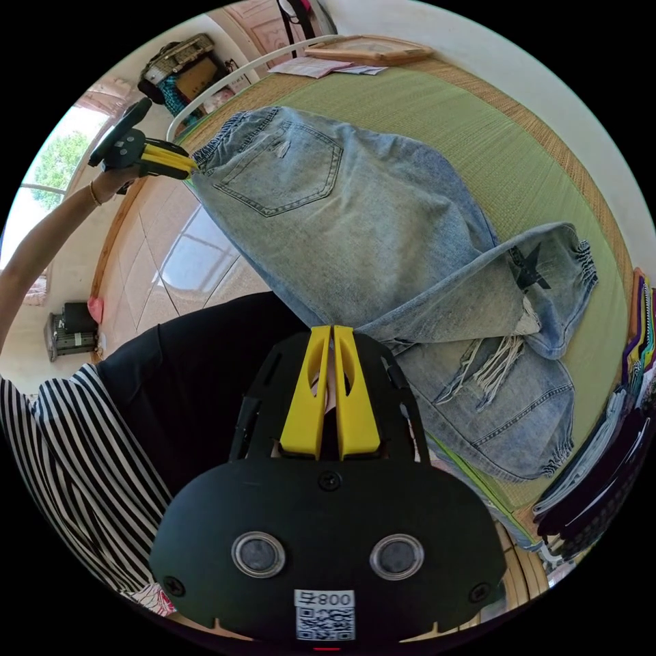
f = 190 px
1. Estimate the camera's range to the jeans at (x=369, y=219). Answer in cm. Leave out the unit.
19.2
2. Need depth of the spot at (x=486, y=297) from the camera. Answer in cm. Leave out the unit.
17.1
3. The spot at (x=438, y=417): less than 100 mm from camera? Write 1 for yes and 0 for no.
0
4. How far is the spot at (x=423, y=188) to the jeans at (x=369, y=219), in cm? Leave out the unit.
8.6
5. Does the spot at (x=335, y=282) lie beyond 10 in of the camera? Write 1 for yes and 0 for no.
0
